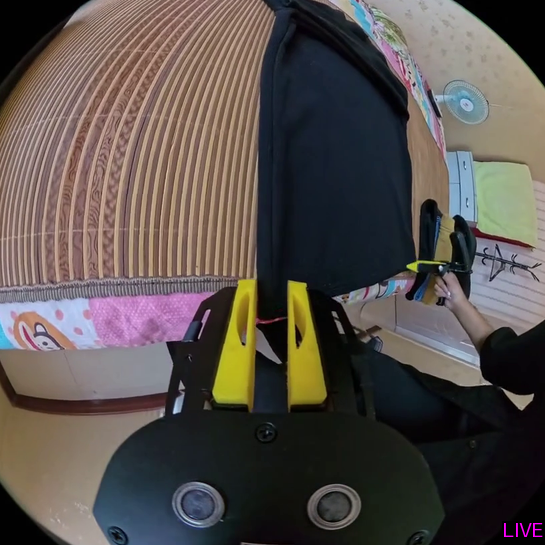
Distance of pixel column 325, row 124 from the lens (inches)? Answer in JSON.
{"answer_in": 7.6}
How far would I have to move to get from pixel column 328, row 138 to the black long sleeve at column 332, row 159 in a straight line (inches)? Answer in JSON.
{"answer_in": 1.1}
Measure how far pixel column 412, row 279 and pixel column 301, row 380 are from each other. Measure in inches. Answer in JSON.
{"answer_in": 24.3}
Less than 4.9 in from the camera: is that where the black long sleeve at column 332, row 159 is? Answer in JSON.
{"answer": false}
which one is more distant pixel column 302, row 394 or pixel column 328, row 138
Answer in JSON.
{"answer": "pixel column 328, row 138"}
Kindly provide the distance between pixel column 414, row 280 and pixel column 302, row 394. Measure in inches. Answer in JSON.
{"answer_in": 25.4}
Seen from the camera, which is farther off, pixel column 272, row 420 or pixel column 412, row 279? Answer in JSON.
{"answer": "pixel column 412, row 279"}
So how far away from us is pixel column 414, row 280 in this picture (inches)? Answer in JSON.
{"answer_in": 20.3}
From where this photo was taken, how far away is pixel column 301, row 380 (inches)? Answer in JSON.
{"answer_in": 2.5}
